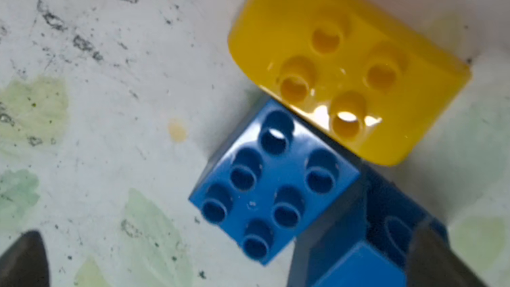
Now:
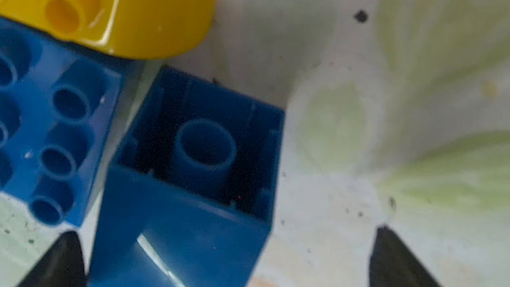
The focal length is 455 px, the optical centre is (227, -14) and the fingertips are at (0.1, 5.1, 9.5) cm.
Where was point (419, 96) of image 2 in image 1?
out of view
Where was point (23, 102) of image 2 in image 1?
[270, 166]
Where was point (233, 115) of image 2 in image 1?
[418, 219]
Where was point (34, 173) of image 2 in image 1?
[249, 217]
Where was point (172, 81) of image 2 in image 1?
[372, 180]
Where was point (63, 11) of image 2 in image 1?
[350, 125]
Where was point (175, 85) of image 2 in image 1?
[374, 183]
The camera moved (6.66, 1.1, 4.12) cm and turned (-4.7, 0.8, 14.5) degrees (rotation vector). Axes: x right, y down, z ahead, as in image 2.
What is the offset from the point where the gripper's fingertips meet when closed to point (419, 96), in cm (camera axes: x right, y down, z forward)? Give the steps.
Match in image 1: out of view, so can't triangulate
Estimated depth: about 10.3 cm
Right of the camera: about 4.3 cm
Down from the camera: about 2.3 cm
From the fingertips = (right, down, depth) - fingertips = (4.3, 2.3, 10.3) - (0.1, 5.1, 9.5) = (4.2, -2.8, 0.8) cm
Between the fingers? no
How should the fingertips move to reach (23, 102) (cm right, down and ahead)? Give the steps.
Match in image 1: (270, 166)
Lens distortion: small
Corrected for the turn = (270, 166) rotated by (4.7, -0.8, -14.5) degrees = (300, 109)
Disparity in x = 300 - 23 = 277 px
Pixels from centre = 300 - 227 = 73 px
Depth = (focal length * move right - pixels from centre * move ahead) / disparity = (455 * 6.66 - 73 * 4.12) / 277 = (3030.3 - 300.76) / 277 = 2729.54 / 277 = 9.9 cm
Right of the camera: about -4.4 cm
Down from the camera: about 2.3 cm
From the fingertips = (right, down, depth) - fingertips = (-4.4, 2.3, 9.9) - (0.1, 5.1, 9.5) = (-4.5, -2.8, 0.4) cm
Between the fingers? no
